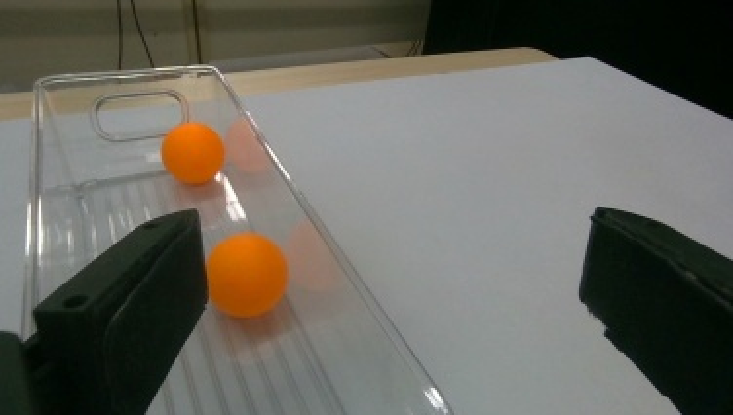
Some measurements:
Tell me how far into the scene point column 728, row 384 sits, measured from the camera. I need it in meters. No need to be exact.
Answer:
Its depth is about 0.06 meters.
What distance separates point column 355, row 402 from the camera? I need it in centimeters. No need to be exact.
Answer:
Depth: 19 centimeters.
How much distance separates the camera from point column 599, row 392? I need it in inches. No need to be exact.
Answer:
Roughly 8 inches from the viewpoint.
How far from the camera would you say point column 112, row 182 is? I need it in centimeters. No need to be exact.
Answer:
28 centimeters.
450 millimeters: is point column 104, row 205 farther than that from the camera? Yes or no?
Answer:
No
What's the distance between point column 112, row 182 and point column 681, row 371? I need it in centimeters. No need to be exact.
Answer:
It comes to 31 centimeters.
